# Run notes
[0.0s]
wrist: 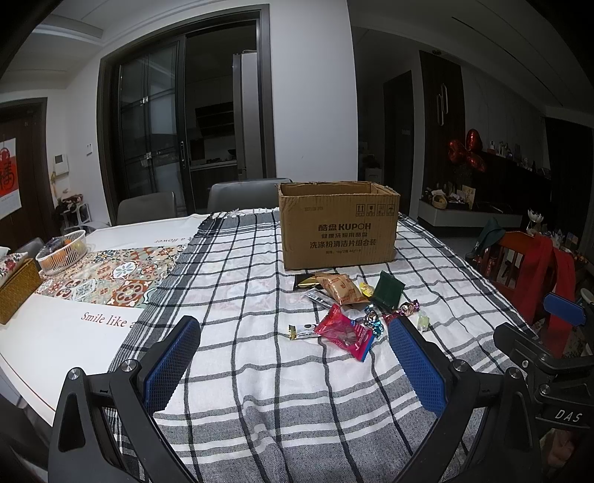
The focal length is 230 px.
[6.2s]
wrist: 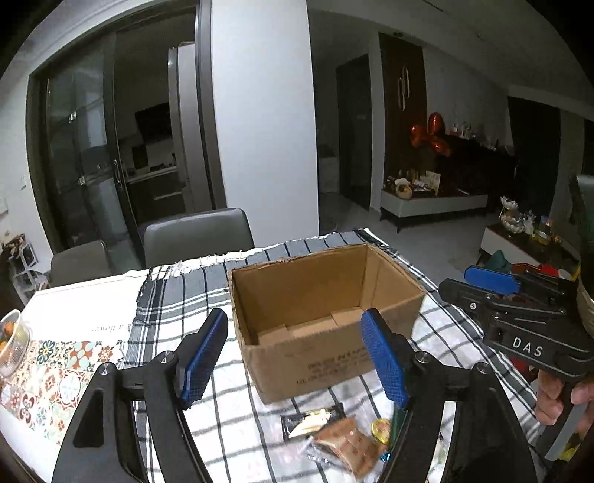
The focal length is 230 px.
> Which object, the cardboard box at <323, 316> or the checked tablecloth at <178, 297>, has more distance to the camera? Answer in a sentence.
My answer is the checked tablecloth.
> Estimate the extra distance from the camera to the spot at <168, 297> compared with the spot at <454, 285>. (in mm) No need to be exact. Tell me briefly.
361 mm farther.
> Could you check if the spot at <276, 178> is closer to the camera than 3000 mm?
Yes.
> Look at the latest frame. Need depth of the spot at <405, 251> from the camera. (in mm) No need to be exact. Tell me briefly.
Maybe 1972 mm.
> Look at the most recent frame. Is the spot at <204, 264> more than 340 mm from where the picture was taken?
Yes.
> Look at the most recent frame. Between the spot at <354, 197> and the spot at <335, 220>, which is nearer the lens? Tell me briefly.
The spot at <335, 220>, by the look of it.
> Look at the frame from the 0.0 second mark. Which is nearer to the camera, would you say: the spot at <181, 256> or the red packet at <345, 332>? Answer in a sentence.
That would be the red packet at <345, 332>.
